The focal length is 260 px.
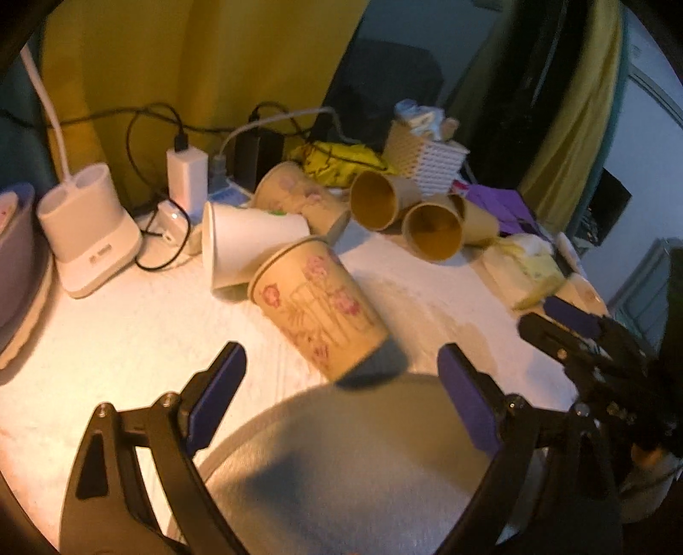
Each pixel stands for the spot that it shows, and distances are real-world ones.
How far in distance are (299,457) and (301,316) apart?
91mm

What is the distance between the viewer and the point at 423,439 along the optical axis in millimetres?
157

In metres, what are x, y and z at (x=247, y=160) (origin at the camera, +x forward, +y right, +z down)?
(0.247, -0.097, -0.123)

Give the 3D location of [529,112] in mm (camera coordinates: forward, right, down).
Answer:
(631, 699, -604)

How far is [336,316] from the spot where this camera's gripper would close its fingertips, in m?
0.027

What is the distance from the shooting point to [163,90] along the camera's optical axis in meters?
0.167

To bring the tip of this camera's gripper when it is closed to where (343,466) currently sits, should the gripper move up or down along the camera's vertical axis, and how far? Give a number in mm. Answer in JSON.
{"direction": "down", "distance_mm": 85}

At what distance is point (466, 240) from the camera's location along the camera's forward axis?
0.330 metres

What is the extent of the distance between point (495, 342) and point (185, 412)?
0.285 metres

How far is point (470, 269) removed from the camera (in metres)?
0.323

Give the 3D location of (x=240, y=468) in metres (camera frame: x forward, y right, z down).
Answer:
(0.118, -0.060, 0.115)

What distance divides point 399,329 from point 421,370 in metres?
0.043

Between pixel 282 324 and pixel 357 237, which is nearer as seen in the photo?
pixel 282 324

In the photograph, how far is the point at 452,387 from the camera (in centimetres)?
9.8

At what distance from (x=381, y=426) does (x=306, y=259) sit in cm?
12.6

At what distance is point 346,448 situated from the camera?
144mm

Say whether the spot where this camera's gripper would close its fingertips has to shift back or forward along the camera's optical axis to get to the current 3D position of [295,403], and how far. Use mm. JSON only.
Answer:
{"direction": "forward", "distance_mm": 28}

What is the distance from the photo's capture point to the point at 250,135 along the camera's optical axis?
231 mm

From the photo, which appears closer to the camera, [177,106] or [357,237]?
[177,106]

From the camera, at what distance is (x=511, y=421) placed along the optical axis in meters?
0.062

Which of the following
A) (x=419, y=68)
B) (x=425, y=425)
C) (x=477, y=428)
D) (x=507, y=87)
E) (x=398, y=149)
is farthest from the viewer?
(x=507, y=87)

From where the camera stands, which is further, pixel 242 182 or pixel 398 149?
pixel 398 149

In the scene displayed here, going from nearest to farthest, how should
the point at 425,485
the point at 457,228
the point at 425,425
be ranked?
the point at 425,485, the point at 425,425, the point at 457,228

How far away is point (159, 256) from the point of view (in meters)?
0.209

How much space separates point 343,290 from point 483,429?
0.376ft

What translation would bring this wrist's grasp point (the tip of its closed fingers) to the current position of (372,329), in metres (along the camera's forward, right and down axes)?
(0.027, 0.020, -0.002)

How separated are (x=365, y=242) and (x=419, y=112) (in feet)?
0.719
